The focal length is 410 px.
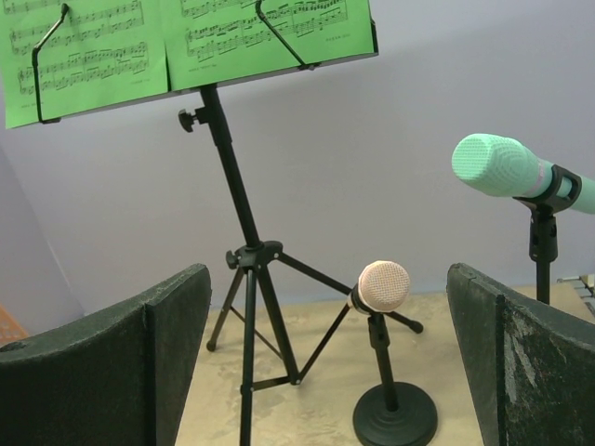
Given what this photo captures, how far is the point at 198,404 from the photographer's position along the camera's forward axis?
0.653 meters

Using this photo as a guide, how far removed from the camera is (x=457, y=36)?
0.633m

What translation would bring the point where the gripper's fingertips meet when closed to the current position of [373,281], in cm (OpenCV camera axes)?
(6.0, 3.7, 22.5)

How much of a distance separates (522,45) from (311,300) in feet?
2.013

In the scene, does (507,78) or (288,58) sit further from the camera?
(507,78)

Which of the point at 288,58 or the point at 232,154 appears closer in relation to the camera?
the point at 288,58

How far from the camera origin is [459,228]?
745mm

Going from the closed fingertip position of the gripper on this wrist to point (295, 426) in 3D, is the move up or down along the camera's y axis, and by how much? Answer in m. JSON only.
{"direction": "down", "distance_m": 0.268}

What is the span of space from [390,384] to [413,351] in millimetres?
152

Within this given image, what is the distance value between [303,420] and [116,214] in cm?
63.4

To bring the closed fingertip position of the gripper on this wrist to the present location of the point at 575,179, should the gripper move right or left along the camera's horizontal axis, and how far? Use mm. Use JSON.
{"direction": "right", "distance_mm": 218}

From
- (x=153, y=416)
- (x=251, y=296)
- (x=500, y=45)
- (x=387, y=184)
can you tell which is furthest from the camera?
(x=387, y=184)

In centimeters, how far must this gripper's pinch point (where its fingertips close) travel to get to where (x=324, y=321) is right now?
65.7

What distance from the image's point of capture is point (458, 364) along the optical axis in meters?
0.585

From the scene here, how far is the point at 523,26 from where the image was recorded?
602mm

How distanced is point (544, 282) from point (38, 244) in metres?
1.059

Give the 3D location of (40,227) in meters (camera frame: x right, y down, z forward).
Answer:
(-0.608, 0.011, 1.011)

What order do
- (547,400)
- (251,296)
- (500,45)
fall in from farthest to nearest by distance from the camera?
(500,45), (251,296), (547,400)

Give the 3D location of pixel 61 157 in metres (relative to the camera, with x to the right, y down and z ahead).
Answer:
(-0.510, -0.142, 0.924)

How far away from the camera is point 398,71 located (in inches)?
26.65

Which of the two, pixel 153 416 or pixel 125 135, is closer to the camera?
pixel 153 416

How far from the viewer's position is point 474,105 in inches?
26.09

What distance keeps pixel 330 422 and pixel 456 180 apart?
0.461m

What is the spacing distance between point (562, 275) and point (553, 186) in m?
0.542

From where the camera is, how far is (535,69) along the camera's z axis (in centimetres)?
61.8

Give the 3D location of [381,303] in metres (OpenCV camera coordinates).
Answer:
(0.079, 0.075, 0.369)

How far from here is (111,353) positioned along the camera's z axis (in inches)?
3.39
